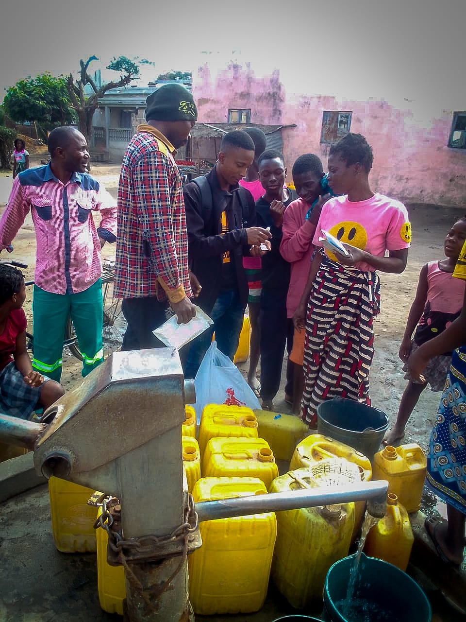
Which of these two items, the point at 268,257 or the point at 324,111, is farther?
the point at 324,111

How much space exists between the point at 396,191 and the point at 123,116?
22.4 metres

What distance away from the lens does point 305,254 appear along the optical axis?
307 centimetres

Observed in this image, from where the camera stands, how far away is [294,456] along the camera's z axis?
2.14 metres

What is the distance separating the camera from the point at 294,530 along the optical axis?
1798 mm

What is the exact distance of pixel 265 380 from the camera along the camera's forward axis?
3.39 metres

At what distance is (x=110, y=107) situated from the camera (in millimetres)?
30172

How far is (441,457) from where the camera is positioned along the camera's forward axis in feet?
6.40

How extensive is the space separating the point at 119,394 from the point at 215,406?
158cm

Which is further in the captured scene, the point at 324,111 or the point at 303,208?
the point at 324,111

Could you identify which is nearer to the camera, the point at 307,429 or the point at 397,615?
the point at 397,615

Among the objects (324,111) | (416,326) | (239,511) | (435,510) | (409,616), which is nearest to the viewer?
(239,511)

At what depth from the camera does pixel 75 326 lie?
3203 millimetres

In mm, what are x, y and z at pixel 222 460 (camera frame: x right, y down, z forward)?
(-48, 694, 2004)

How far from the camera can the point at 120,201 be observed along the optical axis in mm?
2410

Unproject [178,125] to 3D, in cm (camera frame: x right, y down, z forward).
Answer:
(-31, -105, 246)

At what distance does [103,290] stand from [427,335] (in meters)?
4.46

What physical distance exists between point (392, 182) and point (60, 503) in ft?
52.3

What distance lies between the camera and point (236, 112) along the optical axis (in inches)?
734

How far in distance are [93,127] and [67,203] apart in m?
33.0

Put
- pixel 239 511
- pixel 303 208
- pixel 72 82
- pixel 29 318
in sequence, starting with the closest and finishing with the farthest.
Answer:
pixel 239 511
pixel 303 208
pixel 29 318
pixel 72 82

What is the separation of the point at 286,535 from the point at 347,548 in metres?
0.27

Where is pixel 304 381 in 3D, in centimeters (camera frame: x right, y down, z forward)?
(51, 50, 308)
